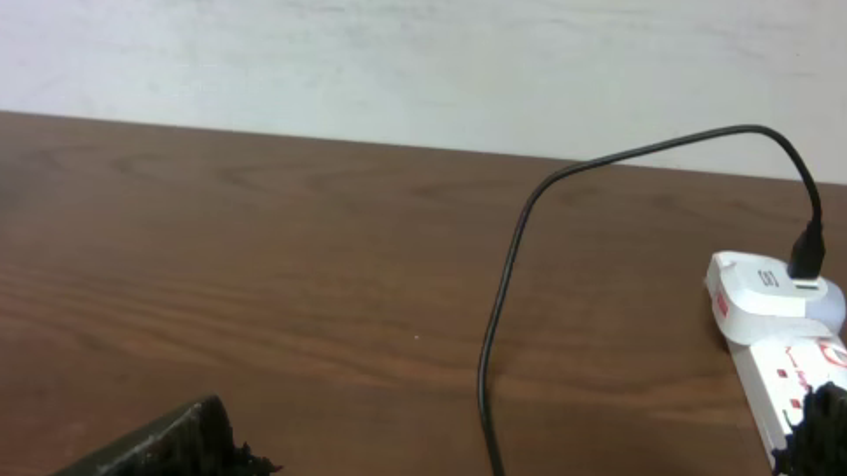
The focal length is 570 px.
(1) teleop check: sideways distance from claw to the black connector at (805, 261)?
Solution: Right by 174 millimetres
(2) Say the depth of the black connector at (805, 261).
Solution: 332 millimetres
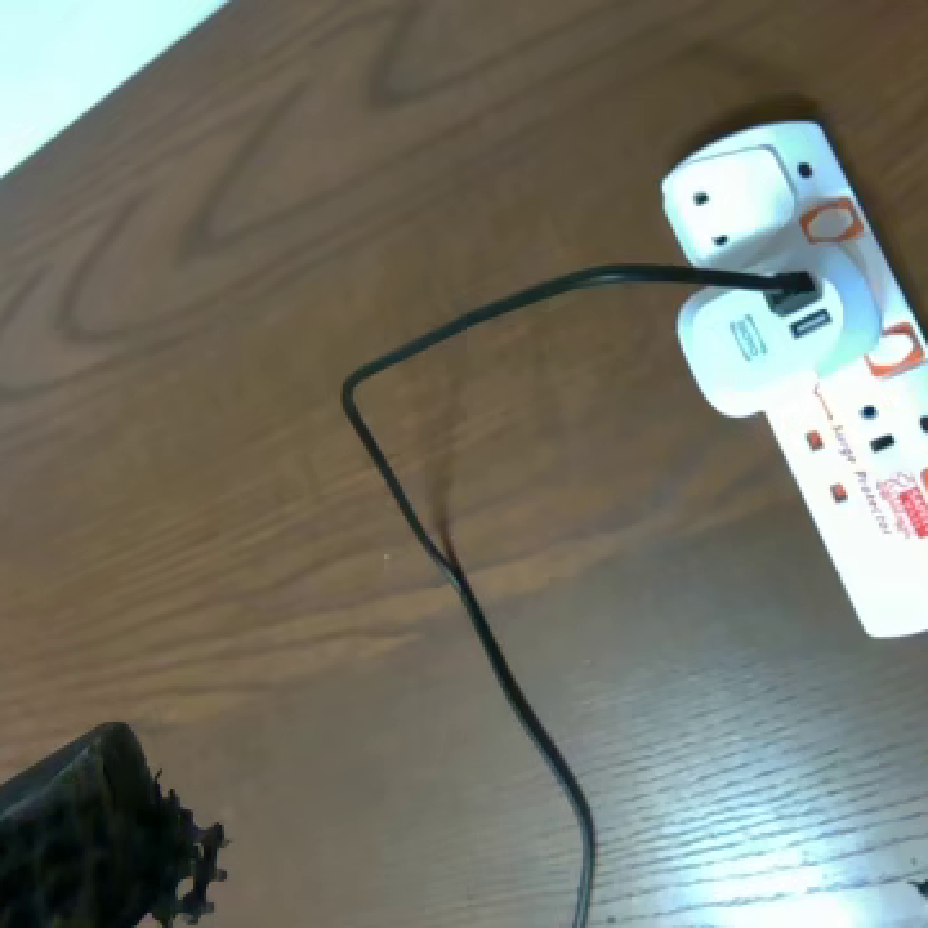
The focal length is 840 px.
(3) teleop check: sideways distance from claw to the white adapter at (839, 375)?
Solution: Right by 114 millimetres
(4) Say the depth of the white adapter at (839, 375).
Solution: 325 millimetres
